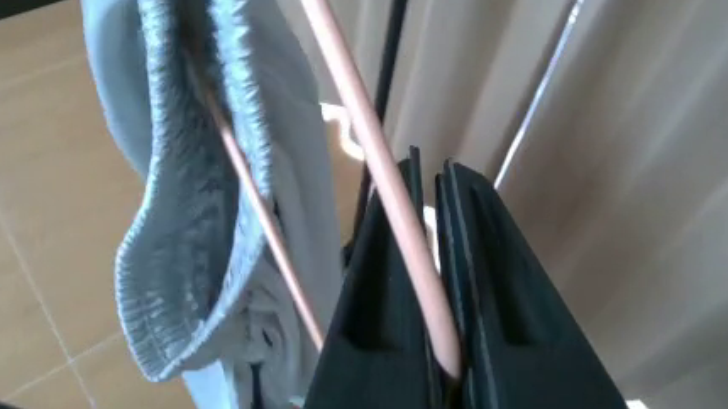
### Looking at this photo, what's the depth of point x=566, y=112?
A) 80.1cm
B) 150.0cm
A

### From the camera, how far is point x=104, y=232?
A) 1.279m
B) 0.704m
A

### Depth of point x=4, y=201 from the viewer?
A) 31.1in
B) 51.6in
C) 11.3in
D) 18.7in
B

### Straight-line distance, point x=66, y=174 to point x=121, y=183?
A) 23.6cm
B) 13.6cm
B

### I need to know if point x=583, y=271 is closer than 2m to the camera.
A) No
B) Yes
B

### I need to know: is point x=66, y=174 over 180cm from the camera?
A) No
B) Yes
A

